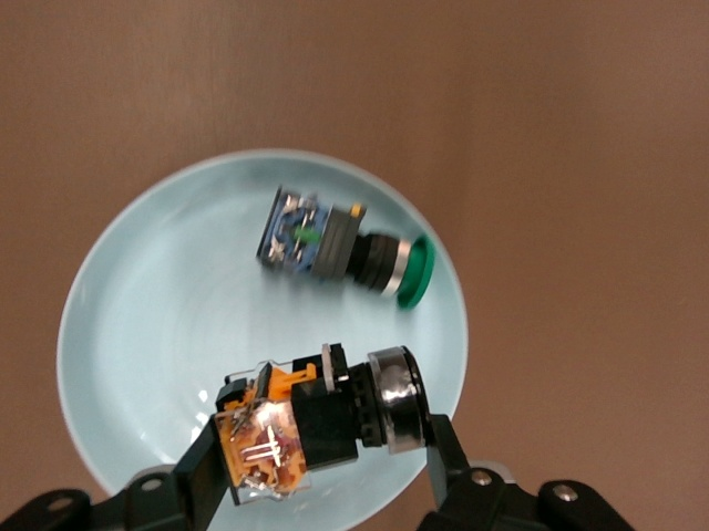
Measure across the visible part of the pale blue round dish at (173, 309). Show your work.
Actual span ≈ 18.1 cm
Edge pixels: (57, 350), (449, 259)
Span in pixels = √((449 - 57)² + (350 - 259)²) = 402 px
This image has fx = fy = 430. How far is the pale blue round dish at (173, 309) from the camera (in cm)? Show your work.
Depth = focal length · actual span / span in pixels = 430 · 18.1 / 402 = 19.4 cm
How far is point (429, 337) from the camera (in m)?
0.229
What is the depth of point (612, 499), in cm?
26.4
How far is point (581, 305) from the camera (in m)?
0.258
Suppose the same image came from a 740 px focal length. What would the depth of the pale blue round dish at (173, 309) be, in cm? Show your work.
Depth = focal length · actual span / span in pixels = 740 · 18.1 / 402 = 33.3 cm
